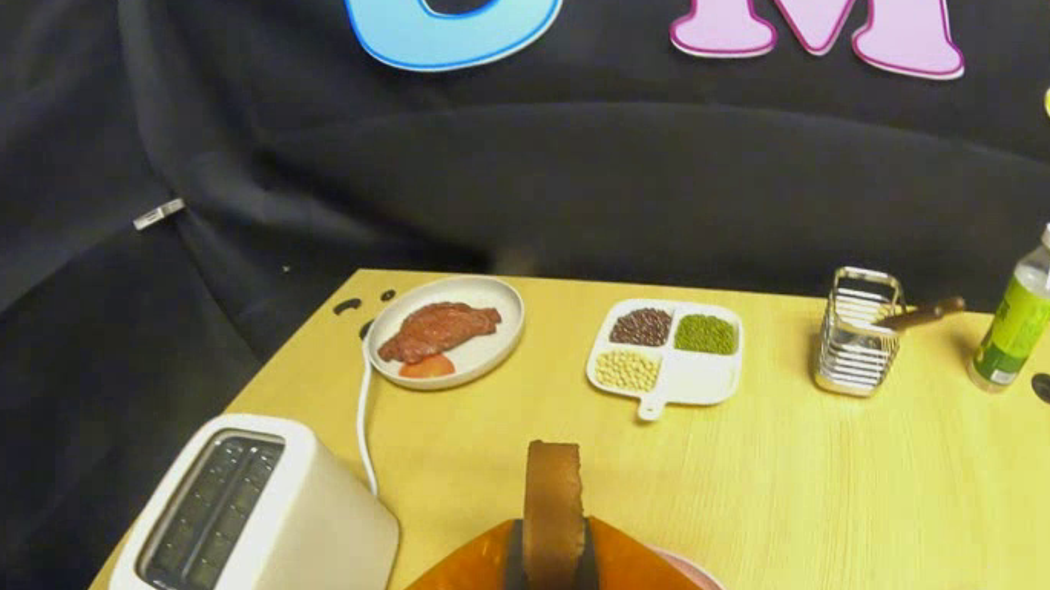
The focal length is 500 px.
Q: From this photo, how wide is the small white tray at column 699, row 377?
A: about 16.2 centimeters
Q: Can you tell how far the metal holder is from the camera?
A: about 42.9 centimeters
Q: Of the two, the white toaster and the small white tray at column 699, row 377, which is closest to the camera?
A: the white toaster
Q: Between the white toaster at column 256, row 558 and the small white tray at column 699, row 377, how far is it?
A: about 42.8 centimeters
